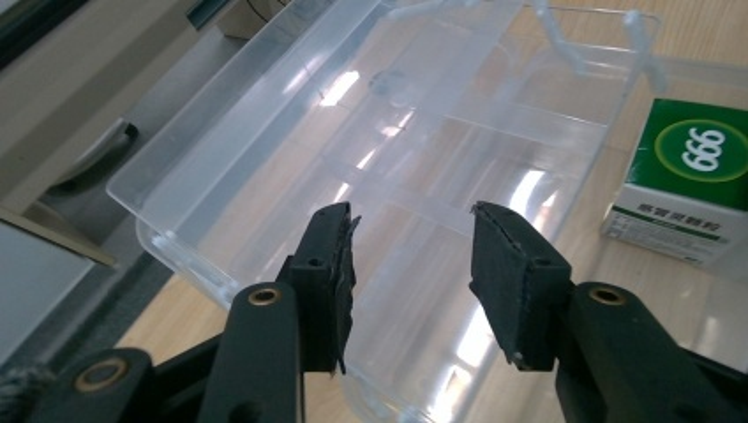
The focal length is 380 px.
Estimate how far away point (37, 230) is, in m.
1.08
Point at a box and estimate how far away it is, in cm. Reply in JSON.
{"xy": [676, 214], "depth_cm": 25.7}
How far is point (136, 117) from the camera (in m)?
1.72
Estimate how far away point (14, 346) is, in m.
1.13
